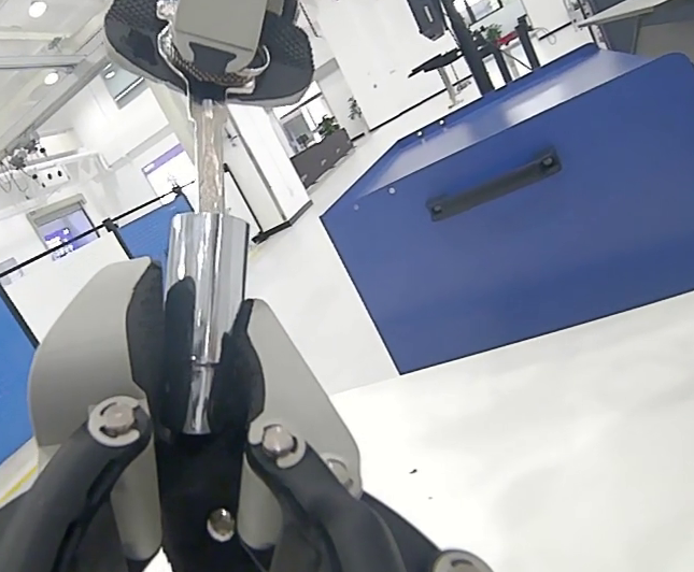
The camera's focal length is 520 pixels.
- Which is more close to camera, the chrome cylinder lock at (206,272) or point (330,346)?
- The chrome cylinder lock at (206,272)
- Let me know the depth of point (122,101).
- 657.9 cm
- What's nearer the camera in this picture, point (65,375) or point (471,69)?
- Point (65,375)
- If I'm looking through this camera, how far away is point (240,400)?
- 10.7 cm
- Looking at this photo, what's the depth of point (221,529)?
- 10.3 cm
